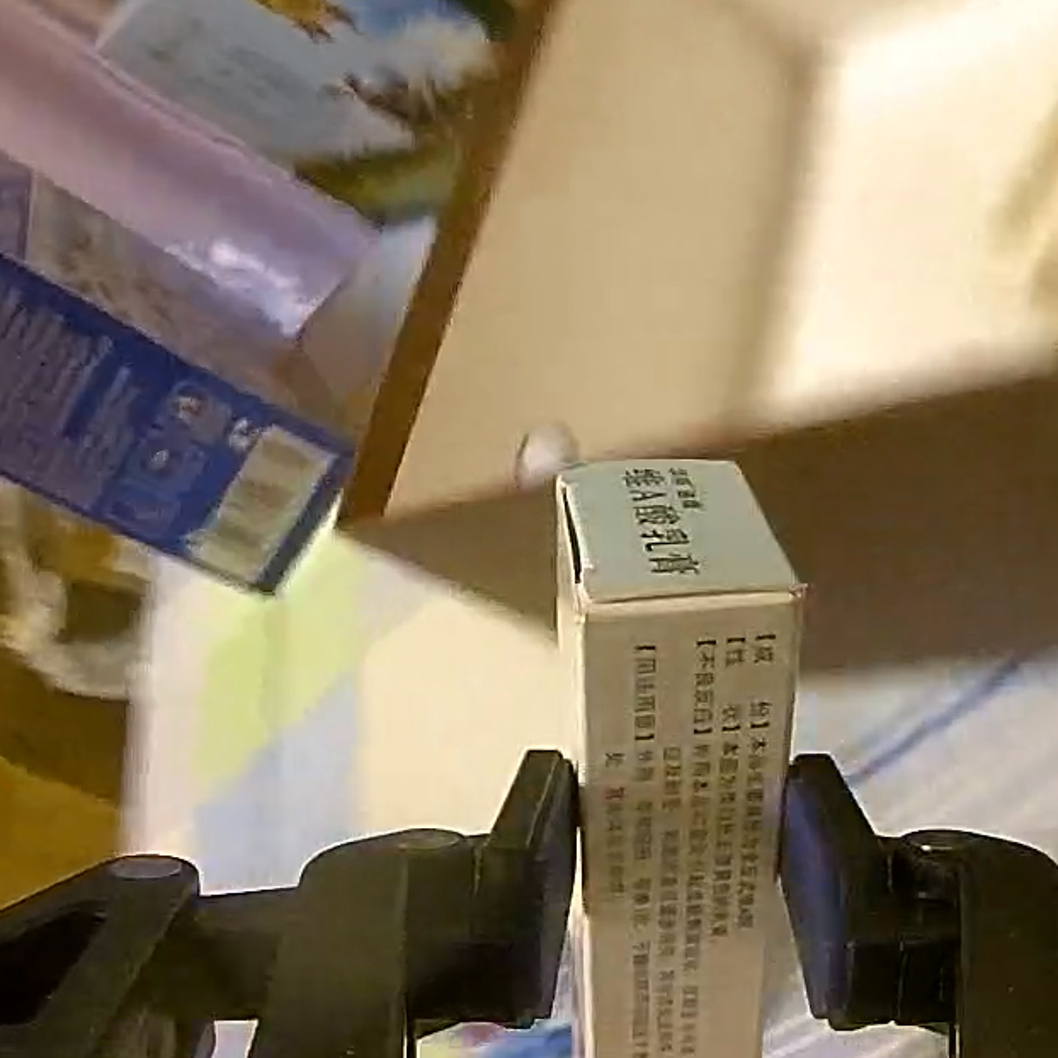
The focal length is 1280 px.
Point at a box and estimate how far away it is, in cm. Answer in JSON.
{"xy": [676, 582], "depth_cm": 11.0}
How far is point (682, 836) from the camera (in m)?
0.12
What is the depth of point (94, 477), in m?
0.53
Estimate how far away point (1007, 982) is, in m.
0.07
